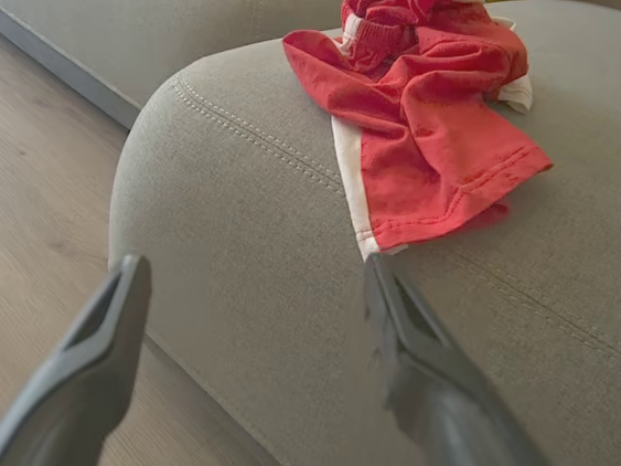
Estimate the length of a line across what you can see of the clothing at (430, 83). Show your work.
Real size ≈ 14.7 cm
Edge pixels: (332, 121), (524, 48)
Size in the image = √((524 - 332)² + (121 - 48)²) = 205 px
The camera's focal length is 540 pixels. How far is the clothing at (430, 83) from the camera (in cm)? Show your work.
Distance = focal length × real size / size in the image = 540 × 14.7 / 205 = 38.7 cm
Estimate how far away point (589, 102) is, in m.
0.45
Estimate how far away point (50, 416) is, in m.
0.08
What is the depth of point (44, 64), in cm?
108.6
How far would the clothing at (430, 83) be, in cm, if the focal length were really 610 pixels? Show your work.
Distance = focal length × real size / size in the image = 610 × 14.7 / 205 = 43.7 cm
